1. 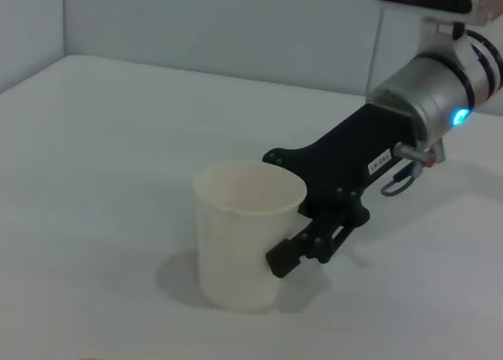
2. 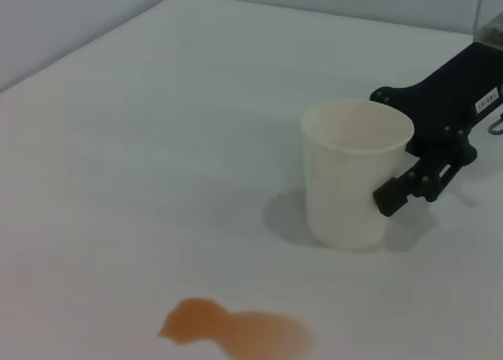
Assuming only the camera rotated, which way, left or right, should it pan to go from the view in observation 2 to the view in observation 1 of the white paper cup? right
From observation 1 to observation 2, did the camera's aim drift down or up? down
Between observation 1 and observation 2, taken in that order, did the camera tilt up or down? down
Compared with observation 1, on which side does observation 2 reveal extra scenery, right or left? left
